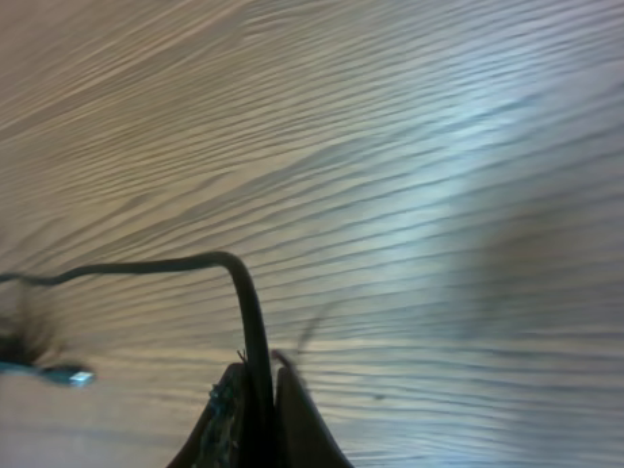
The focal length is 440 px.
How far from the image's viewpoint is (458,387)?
25.6cm

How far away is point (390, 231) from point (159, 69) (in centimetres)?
19.9

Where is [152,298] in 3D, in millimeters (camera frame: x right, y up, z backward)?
(-125, -50, -334)

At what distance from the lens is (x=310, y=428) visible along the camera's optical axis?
66 mm

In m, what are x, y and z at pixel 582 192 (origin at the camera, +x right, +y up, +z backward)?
(0.129, 0.020, -0.222)

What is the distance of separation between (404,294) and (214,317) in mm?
136

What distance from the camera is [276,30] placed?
26.8 cm

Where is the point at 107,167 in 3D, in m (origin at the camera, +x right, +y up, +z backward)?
(-0.162, 0.053, -0.334)

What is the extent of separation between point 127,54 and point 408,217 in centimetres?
23.5

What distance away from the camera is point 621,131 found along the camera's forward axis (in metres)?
0.213

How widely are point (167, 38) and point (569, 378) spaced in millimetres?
320

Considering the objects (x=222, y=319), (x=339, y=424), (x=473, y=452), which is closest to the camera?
(x=473, y=452)

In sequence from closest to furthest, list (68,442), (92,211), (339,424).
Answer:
(339,424)
(92,211)
(68,442)

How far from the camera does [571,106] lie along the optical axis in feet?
0.717

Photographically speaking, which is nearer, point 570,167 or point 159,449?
point 570,167

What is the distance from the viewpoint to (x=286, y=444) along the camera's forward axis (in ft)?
0.202

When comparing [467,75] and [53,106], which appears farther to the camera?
[53,106]

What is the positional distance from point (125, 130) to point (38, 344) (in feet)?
0.756

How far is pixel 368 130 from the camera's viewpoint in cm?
25.5

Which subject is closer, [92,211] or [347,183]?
[347,183]

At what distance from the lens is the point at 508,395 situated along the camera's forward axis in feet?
0.809

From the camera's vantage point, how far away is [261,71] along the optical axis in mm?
275

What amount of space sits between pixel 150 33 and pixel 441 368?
0.294 m
